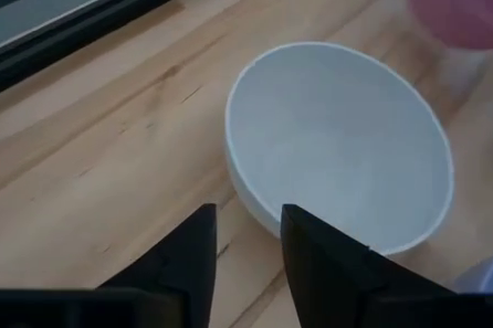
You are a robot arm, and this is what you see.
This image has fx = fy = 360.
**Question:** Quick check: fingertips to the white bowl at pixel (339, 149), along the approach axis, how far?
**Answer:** About 17.0 cm, forward only.

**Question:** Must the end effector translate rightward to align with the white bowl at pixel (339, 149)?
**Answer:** Yes.

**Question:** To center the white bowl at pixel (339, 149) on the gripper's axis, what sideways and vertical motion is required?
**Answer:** Move the gripper 8.1 cm to the right and 3.1 cm down.

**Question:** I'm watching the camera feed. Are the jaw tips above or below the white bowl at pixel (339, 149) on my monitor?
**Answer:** In the image, the jaw tips are below the white bowl at pixel (339, 149).

